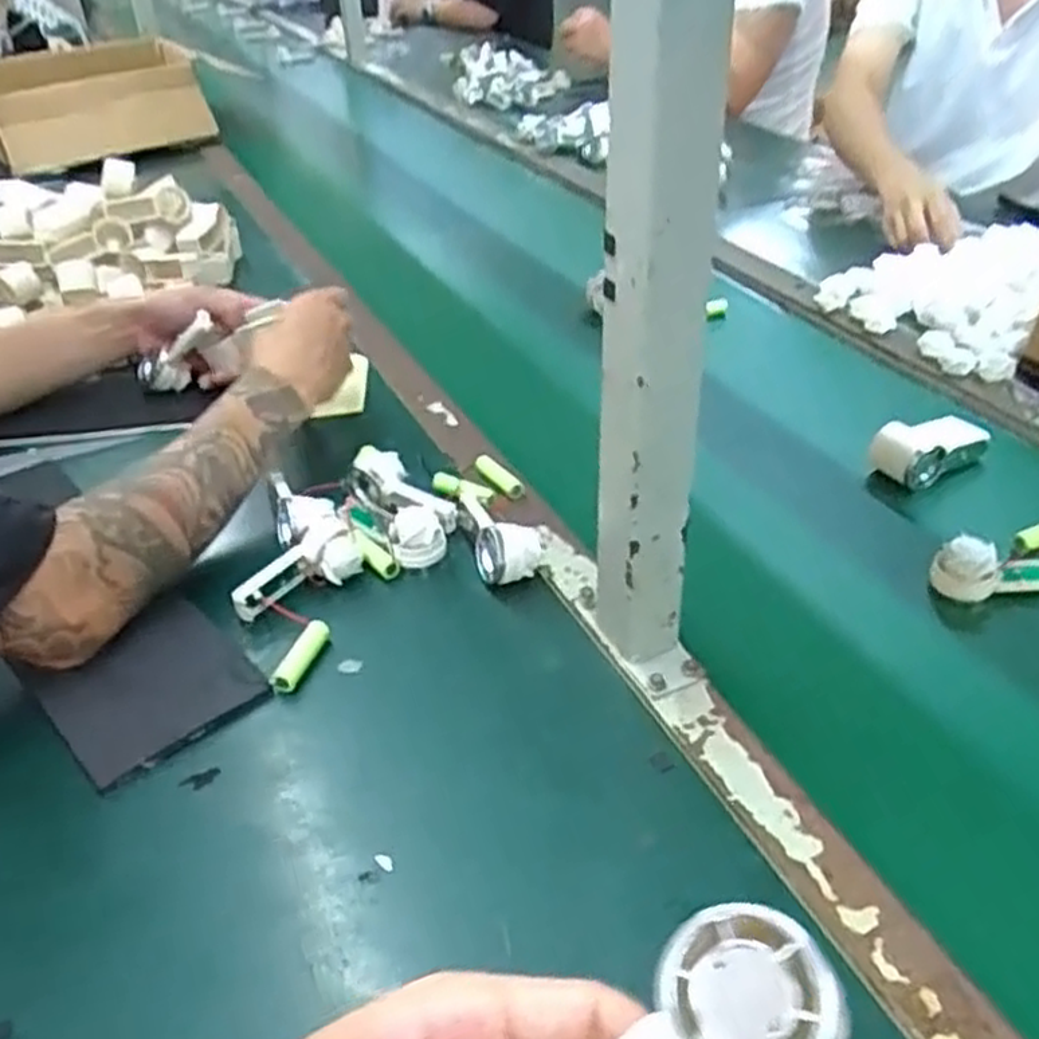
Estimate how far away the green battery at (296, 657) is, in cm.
60.4
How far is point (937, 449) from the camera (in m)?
0.73
